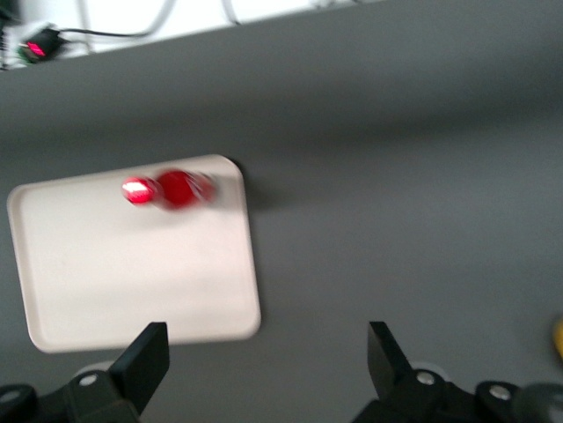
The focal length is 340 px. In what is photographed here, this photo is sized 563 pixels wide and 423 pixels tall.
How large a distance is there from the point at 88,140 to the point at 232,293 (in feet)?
1.049

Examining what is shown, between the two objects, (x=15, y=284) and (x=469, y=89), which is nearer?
(x=469, y=89)

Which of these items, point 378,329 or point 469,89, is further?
point 469,89

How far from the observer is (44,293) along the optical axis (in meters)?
0.534

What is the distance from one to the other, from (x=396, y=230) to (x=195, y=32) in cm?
41.1

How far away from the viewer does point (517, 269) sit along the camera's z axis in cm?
46.6

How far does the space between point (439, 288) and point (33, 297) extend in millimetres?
623

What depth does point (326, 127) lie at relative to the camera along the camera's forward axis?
47.9cm

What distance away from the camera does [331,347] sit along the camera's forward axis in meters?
0.495

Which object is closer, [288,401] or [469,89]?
[469,89]

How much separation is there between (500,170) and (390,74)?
0.201 metres

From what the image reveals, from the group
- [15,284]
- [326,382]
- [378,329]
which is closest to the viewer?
[378,329]

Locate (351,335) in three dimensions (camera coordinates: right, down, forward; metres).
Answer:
(0.096, 0.179, 0.492)

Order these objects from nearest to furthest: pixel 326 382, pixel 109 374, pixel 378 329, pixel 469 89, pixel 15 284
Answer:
pixel 109 374 → pixel 378 329 → pixel 469 89 → pixel 326 382 → pixel 15 284

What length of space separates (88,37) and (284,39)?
308mm

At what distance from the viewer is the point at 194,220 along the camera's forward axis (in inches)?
19.84

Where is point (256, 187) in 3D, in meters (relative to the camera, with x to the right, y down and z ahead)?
(-0.042, -0.036, 0.493)

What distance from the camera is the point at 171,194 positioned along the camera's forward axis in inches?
14.95

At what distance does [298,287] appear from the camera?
495 mm

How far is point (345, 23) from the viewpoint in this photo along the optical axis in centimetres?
46.9

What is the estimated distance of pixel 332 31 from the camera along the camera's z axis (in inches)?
18.54

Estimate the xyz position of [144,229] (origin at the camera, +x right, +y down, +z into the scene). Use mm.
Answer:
(-213, 27, 512)

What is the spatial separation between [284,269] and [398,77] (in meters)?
0.312
